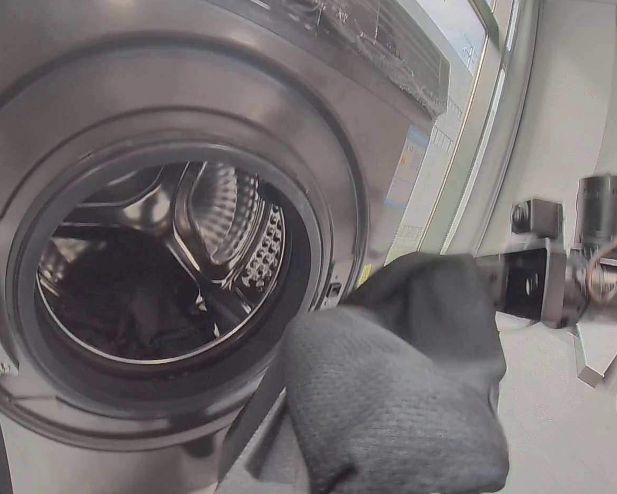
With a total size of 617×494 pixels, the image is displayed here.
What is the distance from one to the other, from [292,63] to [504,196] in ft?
7.67

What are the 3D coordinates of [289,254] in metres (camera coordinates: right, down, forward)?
(-0.025, 0.010, 0.360)

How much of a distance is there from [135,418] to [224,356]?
148mm

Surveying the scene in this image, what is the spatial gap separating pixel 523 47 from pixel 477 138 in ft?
3.07

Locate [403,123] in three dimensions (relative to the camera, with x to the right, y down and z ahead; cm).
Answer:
(11.9, -15.4, 31.4)

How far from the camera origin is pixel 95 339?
1.200ft

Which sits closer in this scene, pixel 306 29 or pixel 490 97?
pixel 306 29

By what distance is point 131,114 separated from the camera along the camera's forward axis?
0.517 feet

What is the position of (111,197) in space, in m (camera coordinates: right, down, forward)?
(-0.329, -0.077, 0.394)

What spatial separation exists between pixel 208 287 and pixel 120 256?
20.2 centimetres

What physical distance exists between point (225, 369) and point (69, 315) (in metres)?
0.30

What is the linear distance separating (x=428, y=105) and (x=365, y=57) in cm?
13.6

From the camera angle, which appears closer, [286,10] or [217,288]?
[286,10]

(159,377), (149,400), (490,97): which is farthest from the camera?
(490,97)

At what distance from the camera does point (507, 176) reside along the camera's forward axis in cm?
186.0

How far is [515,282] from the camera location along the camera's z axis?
0.15 m

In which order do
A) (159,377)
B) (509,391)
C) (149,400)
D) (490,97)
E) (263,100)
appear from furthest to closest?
(490,97) > (509,391) > (159,377) > (149,400) > (263,100)

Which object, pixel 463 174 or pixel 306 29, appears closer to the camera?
pixel 306 29

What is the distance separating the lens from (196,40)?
0.15 m

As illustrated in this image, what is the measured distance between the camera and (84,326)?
379 millimetres

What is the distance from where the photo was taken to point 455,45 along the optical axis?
1.32 metres

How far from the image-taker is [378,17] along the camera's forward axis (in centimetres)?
22.0

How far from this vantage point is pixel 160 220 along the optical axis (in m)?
0.47
